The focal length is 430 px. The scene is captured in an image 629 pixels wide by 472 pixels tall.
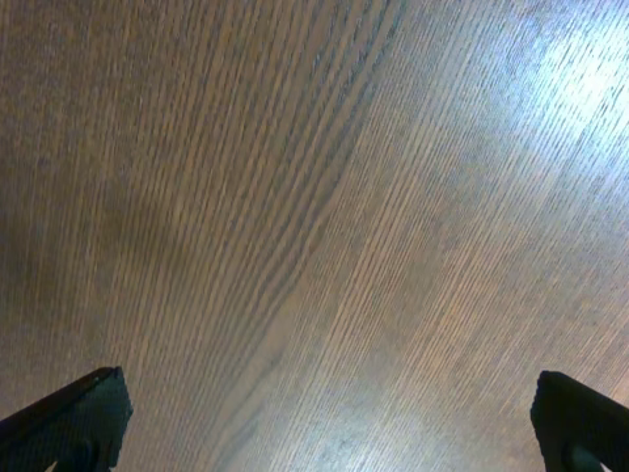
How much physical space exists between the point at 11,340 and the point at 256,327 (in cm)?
11.1

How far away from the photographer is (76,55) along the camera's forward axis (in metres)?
0.155

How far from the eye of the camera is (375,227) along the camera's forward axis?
195 mm

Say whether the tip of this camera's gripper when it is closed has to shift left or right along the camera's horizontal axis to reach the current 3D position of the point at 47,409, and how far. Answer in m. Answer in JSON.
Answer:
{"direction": "left", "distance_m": 0.048}

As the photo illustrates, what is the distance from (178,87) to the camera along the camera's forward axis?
162 mm

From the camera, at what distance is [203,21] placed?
0.507 feet

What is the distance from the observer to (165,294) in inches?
7.74

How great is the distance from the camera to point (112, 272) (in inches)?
7.45

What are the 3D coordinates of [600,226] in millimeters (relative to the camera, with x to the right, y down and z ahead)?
(145, -5, 209)

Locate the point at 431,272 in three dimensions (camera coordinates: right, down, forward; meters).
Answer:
(0.058, 0.018, 0.208)

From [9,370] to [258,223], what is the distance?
0.455ft

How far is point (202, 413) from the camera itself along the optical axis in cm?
22.7

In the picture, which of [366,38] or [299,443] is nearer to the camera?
[366,38]

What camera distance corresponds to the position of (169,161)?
173mm

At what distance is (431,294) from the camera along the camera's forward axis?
214 mm

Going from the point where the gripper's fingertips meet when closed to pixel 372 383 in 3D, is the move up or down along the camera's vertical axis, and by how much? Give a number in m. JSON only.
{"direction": "down", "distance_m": 0.046}

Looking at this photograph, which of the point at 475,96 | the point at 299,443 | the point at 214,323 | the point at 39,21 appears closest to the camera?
the point at 39,21

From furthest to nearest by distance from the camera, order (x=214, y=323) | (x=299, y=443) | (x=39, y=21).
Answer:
(x=299, y=443), (x=214, y=323), (x=39, y=21)

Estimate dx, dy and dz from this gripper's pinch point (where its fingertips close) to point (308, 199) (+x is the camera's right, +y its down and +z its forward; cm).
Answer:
(-0.5, -5.0, 9.1)

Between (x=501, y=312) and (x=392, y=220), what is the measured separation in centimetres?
8.5

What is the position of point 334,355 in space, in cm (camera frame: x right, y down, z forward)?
(1.1, 6.2, 22.2)

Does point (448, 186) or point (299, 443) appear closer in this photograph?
point (448, 186)

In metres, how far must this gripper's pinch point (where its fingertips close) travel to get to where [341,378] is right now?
0.140

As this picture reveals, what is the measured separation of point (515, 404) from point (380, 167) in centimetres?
17.5

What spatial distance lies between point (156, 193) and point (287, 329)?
8.9 centimetres

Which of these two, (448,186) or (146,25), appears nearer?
(146,25)

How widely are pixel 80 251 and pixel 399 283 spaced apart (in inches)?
5.71
